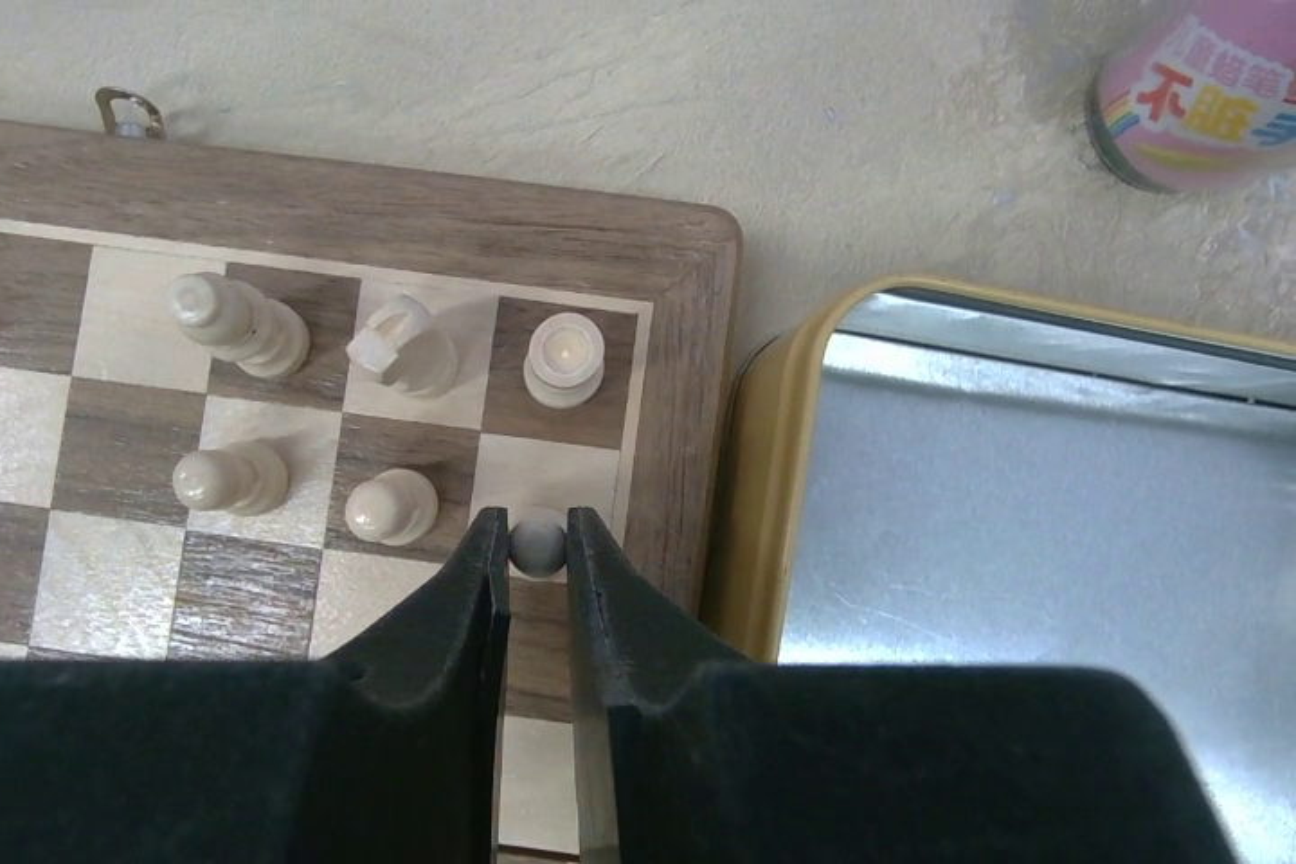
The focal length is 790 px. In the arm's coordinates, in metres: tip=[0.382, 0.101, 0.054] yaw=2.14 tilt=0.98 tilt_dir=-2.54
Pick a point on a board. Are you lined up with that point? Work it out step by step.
Board: at (0, 539)
Where the gripper would land, going straight down: (538, 524)
Offset right in the picture ≈ -0.119 m
Offset up in the picture ≈ -0.004 m
Picture right, in the arm's axes = (cos(yaw), sin(yaw)) = (cos(2.14), sin(2.14)) = (-0.539, 0.842)
Picture up, in the arm's axes = (-sin(yaw), cos(yaw)) = (-0.842, -0.539)
Move = offset right × picture right + offset up × picture up = -0.119 × (-0.539, 0.842) + (-0.004) × (-0.842, -0.539) = (0.068, -0.098) m
Goal = tip + move = (0.382, 0.101) + (0.068, -0.098) = (0.450, 0.003) m
Distance to move = √(0.068² + (-0.098)²) = 0.119 m
Lined up (within 0.02 m)? 0.119 ≥ 0.02, so no
